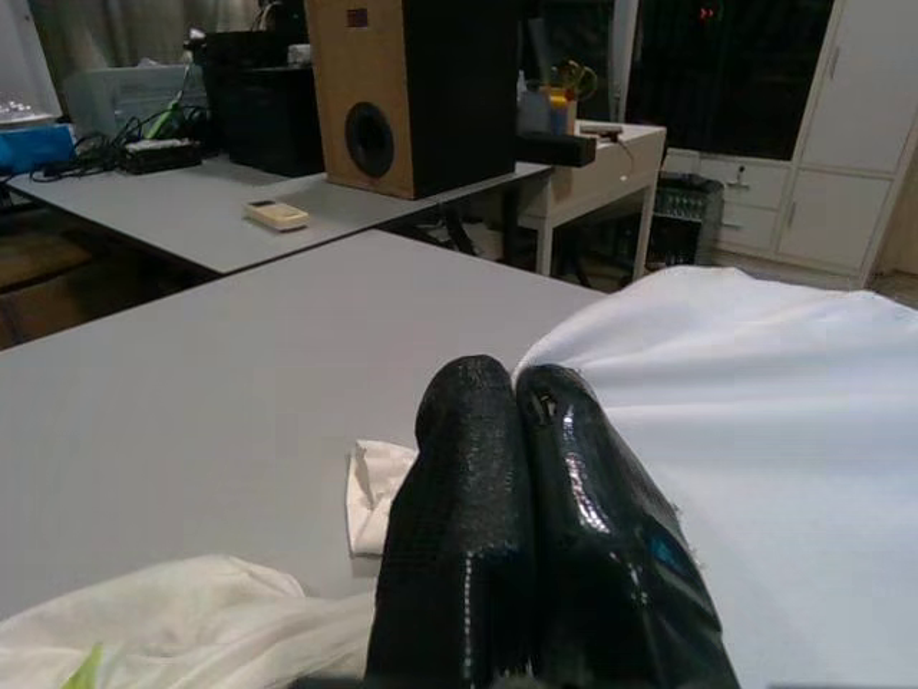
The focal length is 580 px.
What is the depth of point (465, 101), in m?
0.92
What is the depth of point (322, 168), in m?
1.06
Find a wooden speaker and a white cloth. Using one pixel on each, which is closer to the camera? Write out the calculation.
Wooden speaker: at (416, 75), depth ≈ 83.2 cm
White cloth: at (380, 465), depth ≈ 35.0 cm
Comparison: 35.0 < 83.2
Closer to the camera: white cloth
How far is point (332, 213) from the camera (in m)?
0.86
